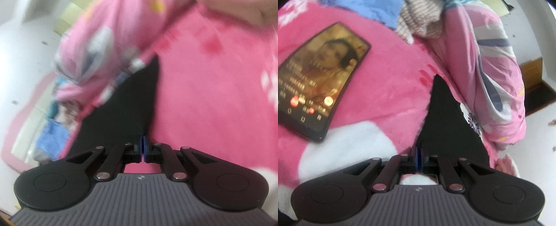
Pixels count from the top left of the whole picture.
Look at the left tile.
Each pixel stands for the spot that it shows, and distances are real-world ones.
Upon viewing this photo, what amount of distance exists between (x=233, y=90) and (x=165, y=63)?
18.3cm

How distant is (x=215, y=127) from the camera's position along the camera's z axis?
11.1 cm

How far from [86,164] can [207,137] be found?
107mm

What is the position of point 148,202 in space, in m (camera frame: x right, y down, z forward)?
(0.003, 0.036, 0.040)

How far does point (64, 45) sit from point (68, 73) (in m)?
0.15

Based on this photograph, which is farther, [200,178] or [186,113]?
[186,113]

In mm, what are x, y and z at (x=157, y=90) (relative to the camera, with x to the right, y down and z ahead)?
(29, -33, 234)

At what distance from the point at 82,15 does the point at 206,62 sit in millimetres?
581

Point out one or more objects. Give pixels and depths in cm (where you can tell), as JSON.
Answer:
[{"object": "patterned quilt", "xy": [97, 48], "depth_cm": 42.4}, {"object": "pink blanket", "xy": [208, 95], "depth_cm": 14.0}, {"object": "black garment", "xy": [128, 108]}]

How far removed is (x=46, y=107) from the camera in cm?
125.7

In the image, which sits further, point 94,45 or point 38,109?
point 38,109

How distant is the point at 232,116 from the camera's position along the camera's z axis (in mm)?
103

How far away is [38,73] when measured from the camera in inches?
52.03

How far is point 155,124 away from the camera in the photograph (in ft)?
0.59

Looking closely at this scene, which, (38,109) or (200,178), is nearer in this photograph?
(200,178)

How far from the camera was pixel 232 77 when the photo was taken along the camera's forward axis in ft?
0.41

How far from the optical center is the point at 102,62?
0.45 metres

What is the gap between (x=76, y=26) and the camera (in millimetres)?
442
